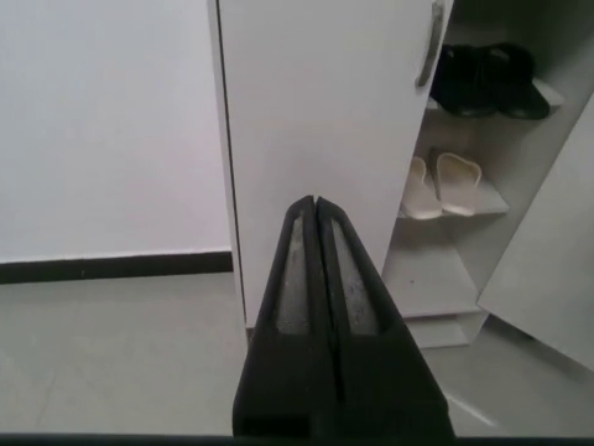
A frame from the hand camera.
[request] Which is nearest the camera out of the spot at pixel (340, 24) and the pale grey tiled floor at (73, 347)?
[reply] Should be the spot at pixel (340, 24).
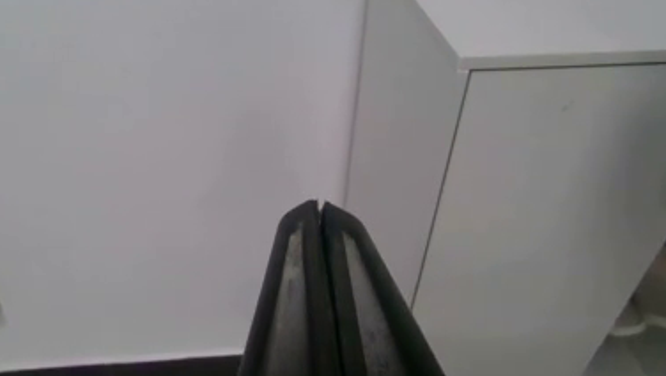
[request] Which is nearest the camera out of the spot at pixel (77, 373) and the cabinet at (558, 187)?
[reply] Should be the cabinet at (558, 187).
